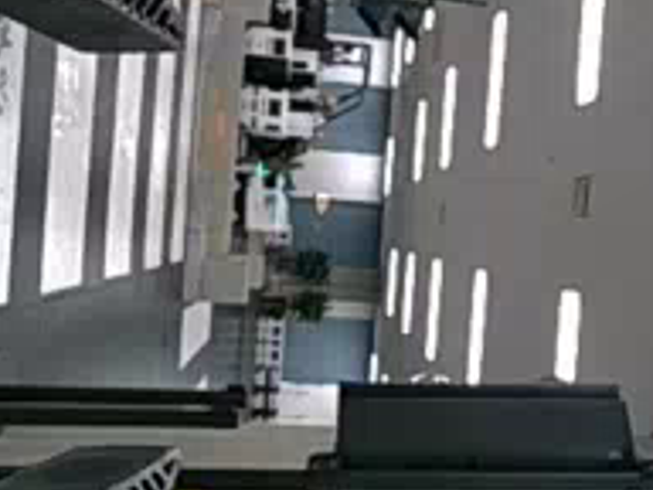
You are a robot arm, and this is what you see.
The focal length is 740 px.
From the camera's point of view, how much farther is pixel [545, 321] than pixel [59, 195] in m? Tell me briefly.

1.46 m, approximately.

Need depth of pixel [15, 406] from the camera. In m, please. Tell me briefly.

Somewhere near 2.38 m.

From the camera, how far is pixel [314, 222] in m? Tell me briefly.

About 12.72 m from the camera.

Give the depth of pixel [158, 301] relative to the camera. In m, please. Answer in a sentence.

It's about 5.61 m away.

how much deeper in the frame is pixel [341, 318] than pixel [11, 335]
In m, please. Tell me briefly.

9.92 m.

